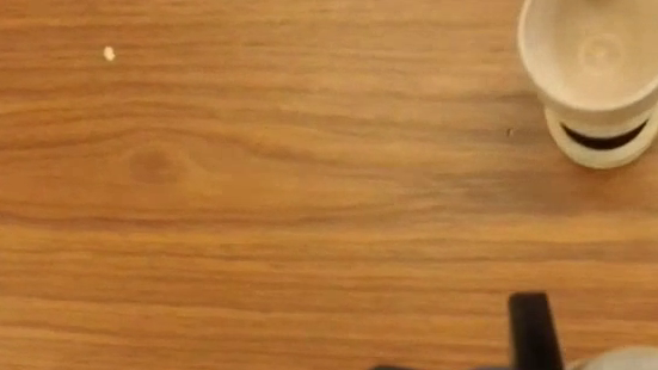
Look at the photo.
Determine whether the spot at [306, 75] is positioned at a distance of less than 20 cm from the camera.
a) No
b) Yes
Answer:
a)
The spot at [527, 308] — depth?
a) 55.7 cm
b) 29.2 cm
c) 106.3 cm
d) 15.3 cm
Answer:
d)
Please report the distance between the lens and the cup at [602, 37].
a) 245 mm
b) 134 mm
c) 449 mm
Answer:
a)
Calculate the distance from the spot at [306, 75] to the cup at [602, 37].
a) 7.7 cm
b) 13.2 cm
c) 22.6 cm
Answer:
b)
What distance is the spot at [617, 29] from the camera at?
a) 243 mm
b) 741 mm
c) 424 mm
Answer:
a)
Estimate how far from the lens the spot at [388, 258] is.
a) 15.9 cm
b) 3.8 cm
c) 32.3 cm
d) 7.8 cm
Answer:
c)
